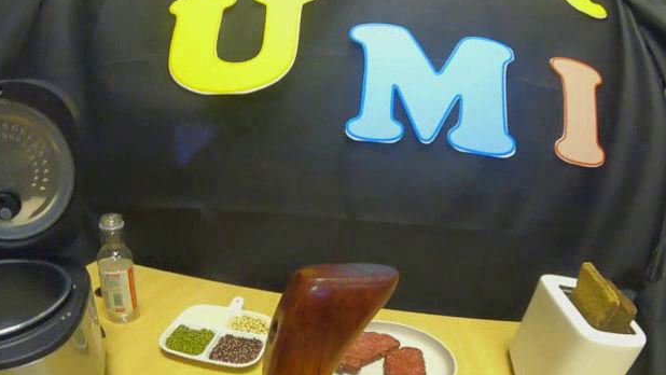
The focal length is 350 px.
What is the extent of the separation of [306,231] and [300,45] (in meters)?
0.457

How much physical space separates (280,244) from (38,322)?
552mm

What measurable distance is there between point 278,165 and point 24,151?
0.494m

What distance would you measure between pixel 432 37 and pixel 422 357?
2.358 ft

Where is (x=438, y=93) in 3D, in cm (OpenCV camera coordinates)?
(22.7, -23.5, 69.8)

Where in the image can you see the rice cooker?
[0, 345]

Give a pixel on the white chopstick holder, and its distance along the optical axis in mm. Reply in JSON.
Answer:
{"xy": [567, 358], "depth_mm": 288}

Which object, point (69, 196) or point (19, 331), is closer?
point (19, 331)

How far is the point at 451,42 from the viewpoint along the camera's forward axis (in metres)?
0.694

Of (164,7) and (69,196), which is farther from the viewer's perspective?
(164,7)

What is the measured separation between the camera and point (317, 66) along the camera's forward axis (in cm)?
69.8

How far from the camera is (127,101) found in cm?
68.2

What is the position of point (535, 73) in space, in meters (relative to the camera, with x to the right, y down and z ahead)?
(0.490, -0.332, 0.689)

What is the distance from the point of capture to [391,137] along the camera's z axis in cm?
71.1

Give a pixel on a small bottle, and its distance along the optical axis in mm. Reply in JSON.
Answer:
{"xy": [116, 269], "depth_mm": 443}

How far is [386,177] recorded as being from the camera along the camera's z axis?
0.716m

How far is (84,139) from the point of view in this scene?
0.683m

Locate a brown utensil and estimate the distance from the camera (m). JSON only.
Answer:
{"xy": [311, 333], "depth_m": 0.083}

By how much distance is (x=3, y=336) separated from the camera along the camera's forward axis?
6.12 inches

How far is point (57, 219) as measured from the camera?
32.4 cm

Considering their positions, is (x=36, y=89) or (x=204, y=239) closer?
(x=36, y=89)
